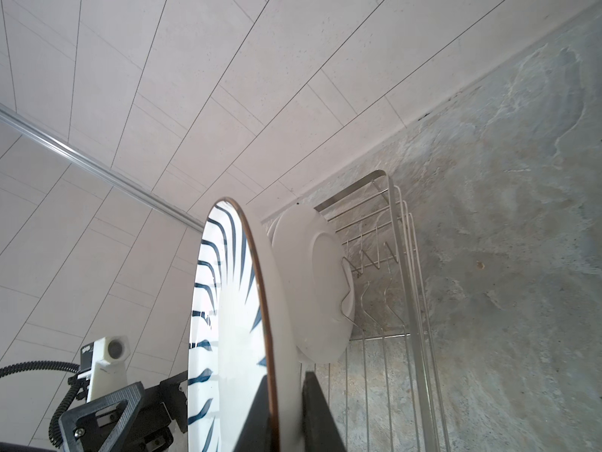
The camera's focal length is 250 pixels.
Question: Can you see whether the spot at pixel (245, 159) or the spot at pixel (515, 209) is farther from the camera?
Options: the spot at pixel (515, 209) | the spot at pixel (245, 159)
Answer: the spot at pixel (245, 159)

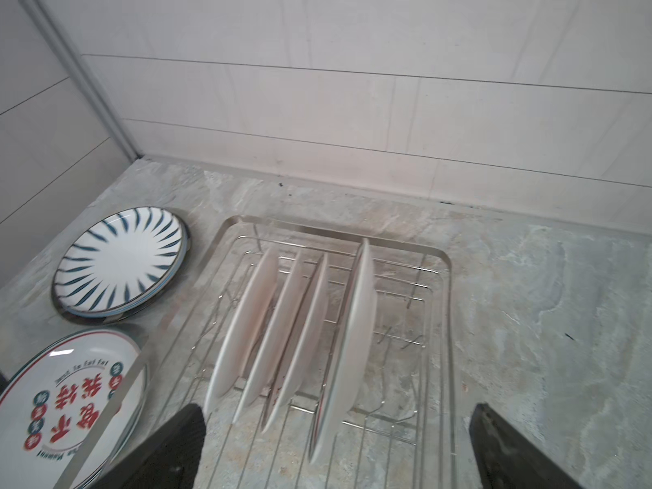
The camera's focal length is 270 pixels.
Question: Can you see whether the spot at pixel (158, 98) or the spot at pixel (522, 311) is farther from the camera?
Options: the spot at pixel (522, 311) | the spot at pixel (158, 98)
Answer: the spot at pixel (158, 98)

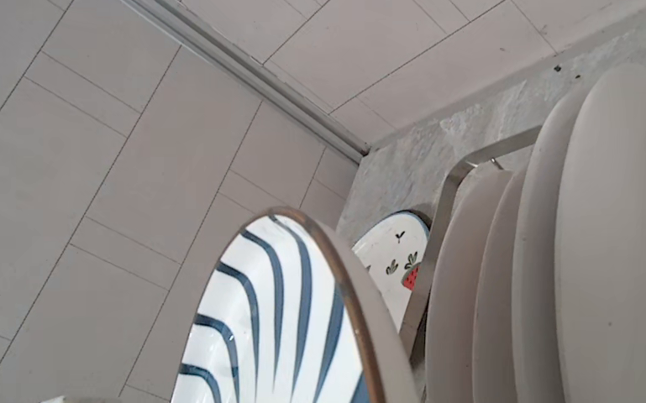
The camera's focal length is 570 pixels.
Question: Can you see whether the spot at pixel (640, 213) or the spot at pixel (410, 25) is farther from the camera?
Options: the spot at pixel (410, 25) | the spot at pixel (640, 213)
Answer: the spot at pixel (410, 25)

